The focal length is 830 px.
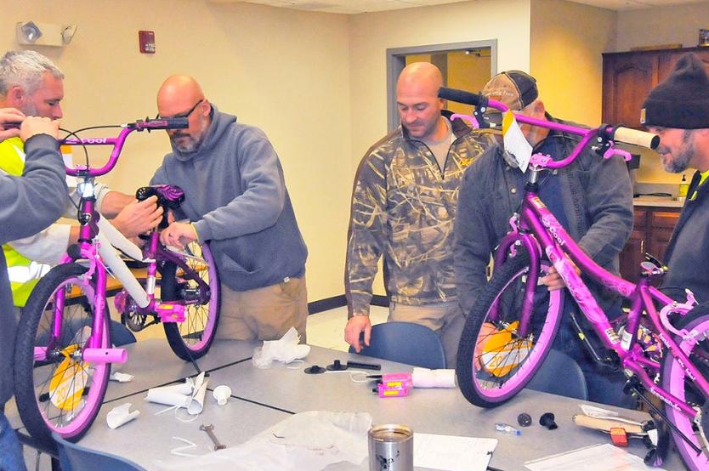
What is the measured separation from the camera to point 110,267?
2.50 metres

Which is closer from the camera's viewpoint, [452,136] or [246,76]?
[452,136]

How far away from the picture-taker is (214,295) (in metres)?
3.10

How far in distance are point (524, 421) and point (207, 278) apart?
4.57 feet

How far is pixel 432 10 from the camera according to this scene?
6528mm

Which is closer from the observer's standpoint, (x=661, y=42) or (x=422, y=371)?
(x=422, y=371)

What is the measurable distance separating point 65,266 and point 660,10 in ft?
21.0

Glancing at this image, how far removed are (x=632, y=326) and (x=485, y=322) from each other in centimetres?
42

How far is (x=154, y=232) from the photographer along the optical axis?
2.83 metres

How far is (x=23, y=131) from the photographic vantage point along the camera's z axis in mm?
2199

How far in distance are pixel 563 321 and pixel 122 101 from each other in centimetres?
362

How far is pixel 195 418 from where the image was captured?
2349 mm

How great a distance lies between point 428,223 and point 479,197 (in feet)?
1.34

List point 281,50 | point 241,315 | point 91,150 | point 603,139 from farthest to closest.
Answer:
point 281,50
point 91,150
point 241,315
point 603,139

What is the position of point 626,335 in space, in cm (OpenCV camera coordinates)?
(64, 24, 198)

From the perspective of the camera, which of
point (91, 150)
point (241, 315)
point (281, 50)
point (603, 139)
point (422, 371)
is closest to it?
point (603, 139)

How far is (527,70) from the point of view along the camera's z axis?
610 cm

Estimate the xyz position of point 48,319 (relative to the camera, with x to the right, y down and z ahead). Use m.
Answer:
(-0.85, 0.23, 2.25)

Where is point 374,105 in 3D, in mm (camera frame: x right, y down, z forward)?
(165, -1081, 6939)

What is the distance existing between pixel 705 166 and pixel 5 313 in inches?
71.4

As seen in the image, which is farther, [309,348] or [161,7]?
[161,7]

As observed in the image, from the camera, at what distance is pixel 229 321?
3206 mm

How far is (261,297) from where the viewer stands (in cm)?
317
